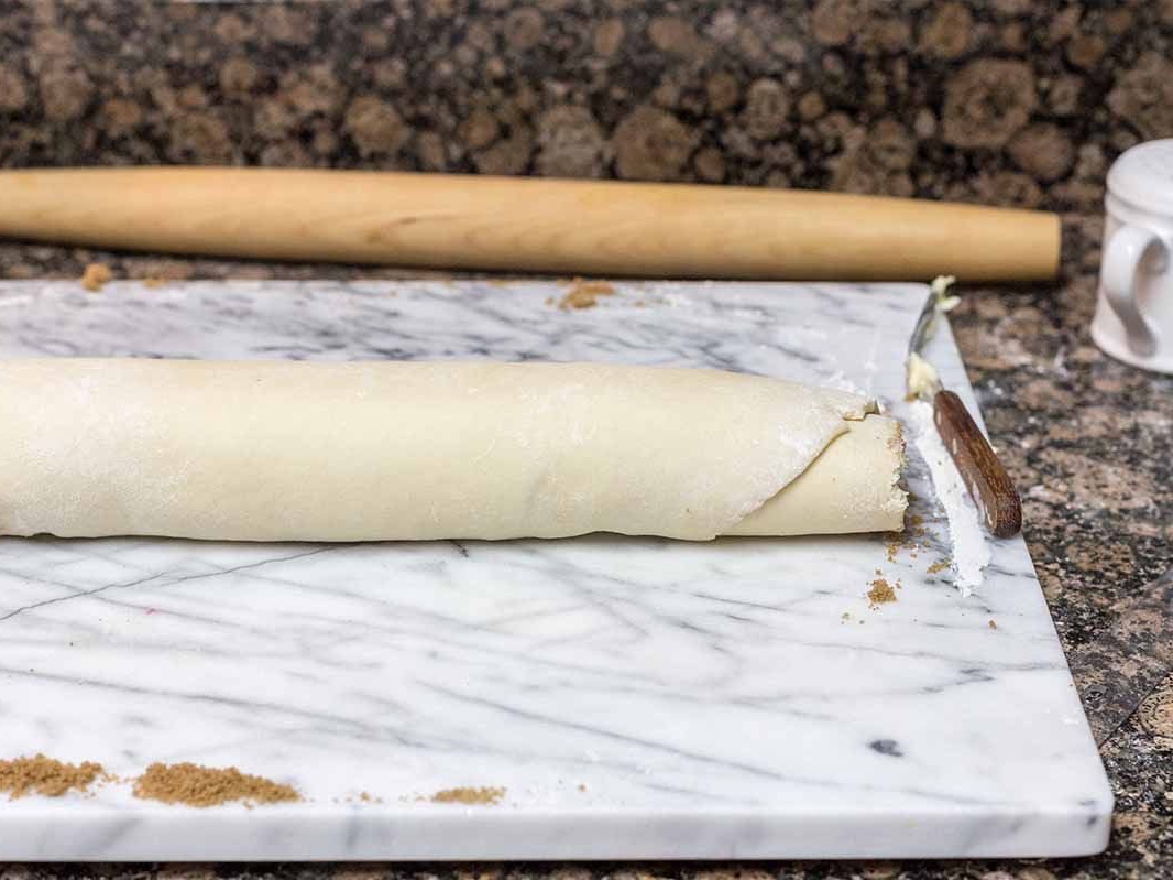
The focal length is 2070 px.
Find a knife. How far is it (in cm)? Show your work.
Position in the image: (962, 427)
Edges: (930, 284), (1004, 535)
Size in the image = √((1004 − 930)² + (535 − 284)²) = 262 px
Real size ≈ 10.1 cm
Depth = focal length × real size ÷ size in the image = 2070 × 10.1 ÷ 262 = 79.8 cm
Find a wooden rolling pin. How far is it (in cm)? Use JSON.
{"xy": [525, 223], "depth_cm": 97.4}
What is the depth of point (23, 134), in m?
1.05
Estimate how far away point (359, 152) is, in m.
1.04
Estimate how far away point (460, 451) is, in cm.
76.5
